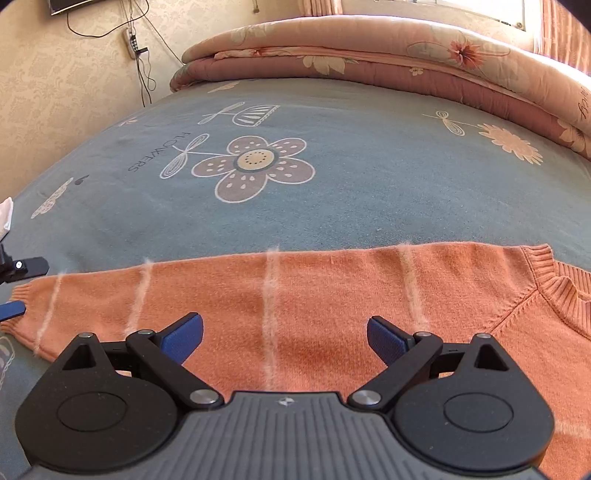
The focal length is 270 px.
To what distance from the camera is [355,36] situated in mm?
531

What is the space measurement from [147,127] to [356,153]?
21.12 inches

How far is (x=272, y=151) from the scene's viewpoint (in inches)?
14.39

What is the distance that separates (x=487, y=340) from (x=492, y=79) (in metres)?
0.679

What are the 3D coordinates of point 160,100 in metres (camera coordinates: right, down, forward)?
(-0.455, -0.555, 0.811)

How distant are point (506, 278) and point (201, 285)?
260mm

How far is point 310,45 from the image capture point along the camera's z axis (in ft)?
2.062

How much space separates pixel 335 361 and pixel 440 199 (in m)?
0.213

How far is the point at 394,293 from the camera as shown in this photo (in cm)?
18.9

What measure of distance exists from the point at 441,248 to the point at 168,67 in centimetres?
176.7

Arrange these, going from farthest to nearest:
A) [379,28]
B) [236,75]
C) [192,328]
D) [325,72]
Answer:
[236,75]
[325,72]
[379,28]
[192,328]

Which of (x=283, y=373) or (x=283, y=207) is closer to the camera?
(x=283, y=373)

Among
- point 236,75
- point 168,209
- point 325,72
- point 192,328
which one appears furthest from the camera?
point 236,75

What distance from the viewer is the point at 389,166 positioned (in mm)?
314

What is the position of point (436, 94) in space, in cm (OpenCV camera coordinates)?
(37.1, -39.5, 52.5)

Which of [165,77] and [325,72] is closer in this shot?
[325,72]

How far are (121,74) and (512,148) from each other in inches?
66.17

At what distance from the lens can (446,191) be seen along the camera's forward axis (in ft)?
0.887

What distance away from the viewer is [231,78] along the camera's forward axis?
2.631ft

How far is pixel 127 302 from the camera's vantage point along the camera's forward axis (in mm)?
210

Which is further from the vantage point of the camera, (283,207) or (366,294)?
(283,207)

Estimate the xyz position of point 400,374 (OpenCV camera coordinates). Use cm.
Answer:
(3.1, 3.3, 6.5)

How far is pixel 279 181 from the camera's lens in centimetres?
31.6
